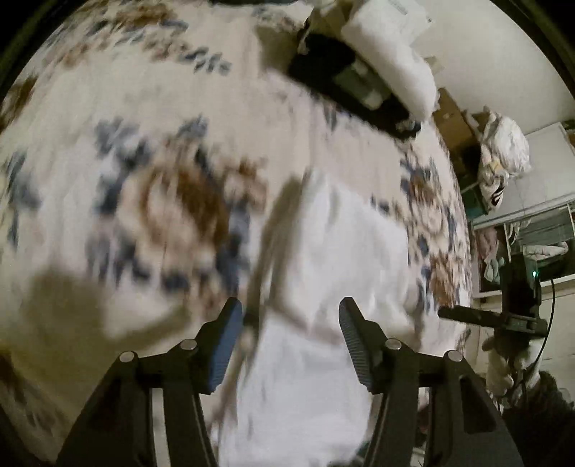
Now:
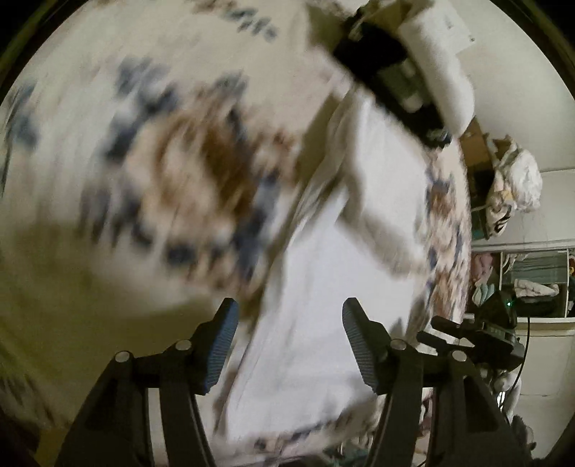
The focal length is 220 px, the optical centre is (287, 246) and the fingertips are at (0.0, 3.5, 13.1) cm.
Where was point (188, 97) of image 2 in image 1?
[158, 148]
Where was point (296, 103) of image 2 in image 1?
[255, 131]
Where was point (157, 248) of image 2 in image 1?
[154, 280]
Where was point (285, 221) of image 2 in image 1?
[261, 239]
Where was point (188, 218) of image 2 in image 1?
[176, 251]
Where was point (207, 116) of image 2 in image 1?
[177, 162]
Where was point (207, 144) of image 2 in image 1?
[181, 186]
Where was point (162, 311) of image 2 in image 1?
[165, 335]
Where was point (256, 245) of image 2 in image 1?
[236, 265]
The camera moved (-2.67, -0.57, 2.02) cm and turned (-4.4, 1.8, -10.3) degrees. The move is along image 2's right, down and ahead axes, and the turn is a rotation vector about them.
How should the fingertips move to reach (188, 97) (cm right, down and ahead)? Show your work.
Same point in image 1: (158, 148)
Lens distortion: too large to triangulate
Depth: about 13.5 cm
Right of the camera: about -8.2 cm
Down from the camera: about -12.2 cm
Offset = (right, down, depth) - fingertips = (-8.2, -12.2, 13.5) - (0.0, 3.5, 13.1) = (-8.2, -15.7, 0.4) cm
Between the fingers? no
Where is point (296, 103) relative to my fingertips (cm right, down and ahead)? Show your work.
Same point in image 1: (255, 131)
Lens distortion: too large to triangulate
Depth: about 19.5 cm
Right of the camera: about 0.9 cm
Down from the camera: about -15.0 cm
Offset = (right, down, depth) - fingertips = (0.9, -15.0, 19.5) - (0.0, 3.5, 13.1) = (0.9, -18.5, 6.4) cm
Between the fingers? no
